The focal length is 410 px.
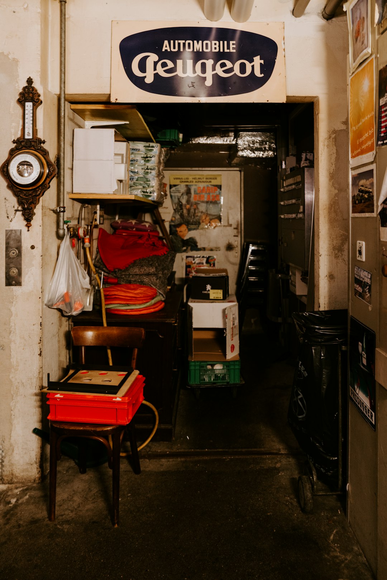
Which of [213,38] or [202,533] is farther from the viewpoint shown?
[213,38]

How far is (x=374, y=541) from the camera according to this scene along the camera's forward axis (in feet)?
5.70

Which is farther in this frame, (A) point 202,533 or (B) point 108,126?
(B) point 108,126

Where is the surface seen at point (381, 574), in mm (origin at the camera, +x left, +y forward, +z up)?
(-737, 1624, -1115)

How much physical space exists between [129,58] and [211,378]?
8.05ft

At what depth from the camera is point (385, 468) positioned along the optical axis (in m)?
1.58

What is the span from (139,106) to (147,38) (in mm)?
798

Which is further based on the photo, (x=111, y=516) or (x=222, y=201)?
(x=222, y=201)

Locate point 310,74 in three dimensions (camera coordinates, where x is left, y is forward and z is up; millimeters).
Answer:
(-700, 2486, 1292)

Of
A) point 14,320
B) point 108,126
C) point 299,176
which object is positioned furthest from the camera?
point 299,176

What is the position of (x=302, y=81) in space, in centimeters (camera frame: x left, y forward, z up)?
(-65, 249, 125)

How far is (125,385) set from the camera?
6.98 ft

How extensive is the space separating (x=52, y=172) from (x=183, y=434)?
6.47 feet

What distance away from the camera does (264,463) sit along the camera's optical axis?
263 centimetres

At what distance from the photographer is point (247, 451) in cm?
276

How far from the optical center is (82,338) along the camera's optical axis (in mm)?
2465

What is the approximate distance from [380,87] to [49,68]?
6.22 ft

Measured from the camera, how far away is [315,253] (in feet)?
8.56

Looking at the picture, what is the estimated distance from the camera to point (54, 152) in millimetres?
2504

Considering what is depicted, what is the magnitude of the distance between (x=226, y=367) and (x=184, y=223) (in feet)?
8.45

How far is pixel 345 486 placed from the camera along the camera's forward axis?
2166 mm

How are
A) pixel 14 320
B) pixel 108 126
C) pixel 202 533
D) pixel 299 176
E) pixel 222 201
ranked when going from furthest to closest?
pixel 222 201 > pixel 299 176 > pixel 108 126 > pixel 14 320 > pixel 202 533

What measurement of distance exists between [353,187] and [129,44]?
5.26 feet
